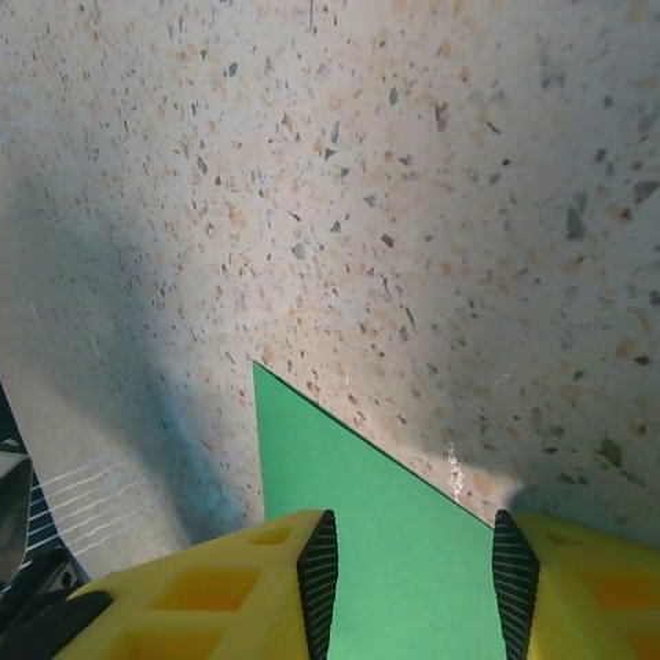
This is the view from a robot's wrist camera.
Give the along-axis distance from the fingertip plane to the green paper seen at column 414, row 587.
1.4 centimetres.
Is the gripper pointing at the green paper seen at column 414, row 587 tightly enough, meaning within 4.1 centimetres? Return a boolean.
True
